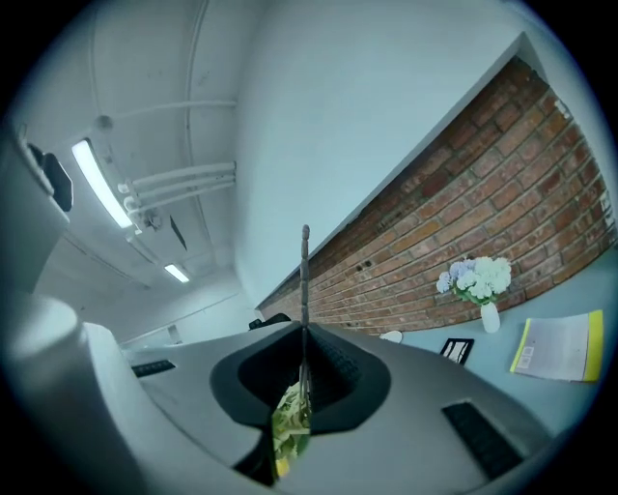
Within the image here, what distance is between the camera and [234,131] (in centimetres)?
124.2

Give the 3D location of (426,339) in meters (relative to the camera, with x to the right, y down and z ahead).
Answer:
(0.521, 0.422, 0.475)

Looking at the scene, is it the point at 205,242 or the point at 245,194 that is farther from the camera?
the point at 205,242

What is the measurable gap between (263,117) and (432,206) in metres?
1.11

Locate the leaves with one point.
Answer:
(287, 429)

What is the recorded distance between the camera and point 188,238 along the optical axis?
2192mm

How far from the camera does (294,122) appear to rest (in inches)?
23.72

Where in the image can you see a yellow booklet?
(565,347)

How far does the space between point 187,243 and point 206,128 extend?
205.7 cm

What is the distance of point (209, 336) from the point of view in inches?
111.14

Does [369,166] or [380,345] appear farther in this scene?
[369,166]

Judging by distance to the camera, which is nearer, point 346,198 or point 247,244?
point 346,198

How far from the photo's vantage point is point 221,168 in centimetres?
135.5

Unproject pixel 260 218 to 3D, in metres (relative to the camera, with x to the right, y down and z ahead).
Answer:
(-0.454, -0.241, 1.304)

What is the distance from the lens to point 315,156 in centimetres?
58.7

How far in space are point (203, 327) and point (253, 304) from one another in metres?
1.45

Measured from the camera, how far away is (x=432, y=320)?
50.5cm

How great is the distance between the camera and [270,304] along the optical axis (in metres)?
2.62

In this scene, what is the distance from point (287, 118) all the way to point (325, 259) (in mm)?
874
